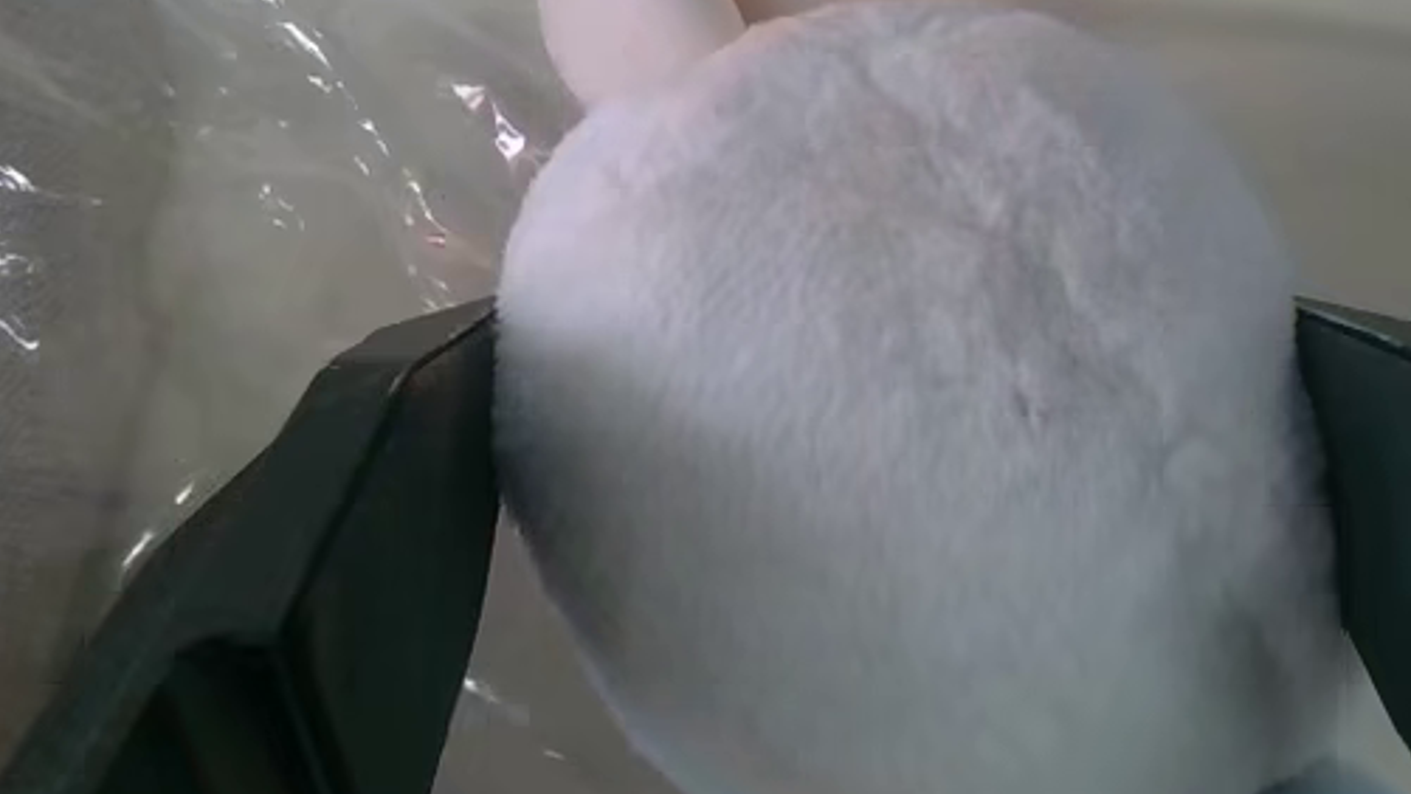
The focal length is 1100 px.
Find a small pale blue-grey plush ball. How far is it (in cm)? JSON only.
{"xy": [908, 454], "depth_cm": 7.4}
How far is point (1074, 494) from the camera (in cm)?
7.4
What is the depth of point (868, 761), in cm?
7.5
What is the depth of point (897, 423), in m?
0.075
